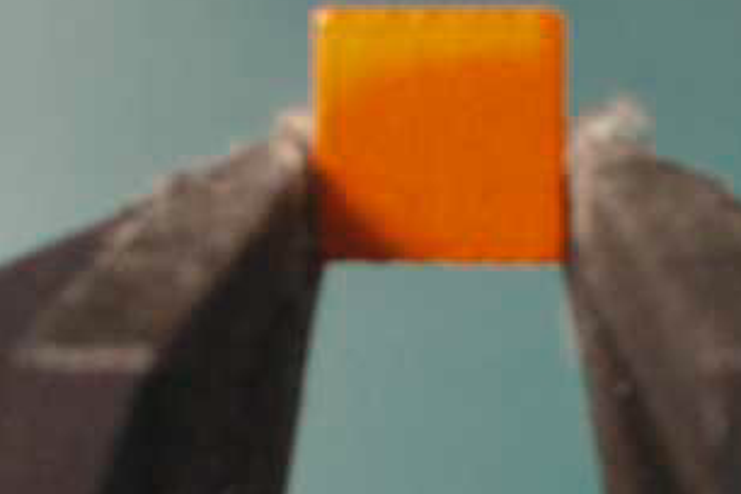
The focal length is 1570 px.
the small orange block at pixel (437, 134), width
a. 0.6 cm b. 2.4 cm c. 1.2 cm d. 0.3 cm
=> b.
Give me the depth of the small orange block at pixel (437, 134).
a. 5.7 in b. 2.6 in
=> a.
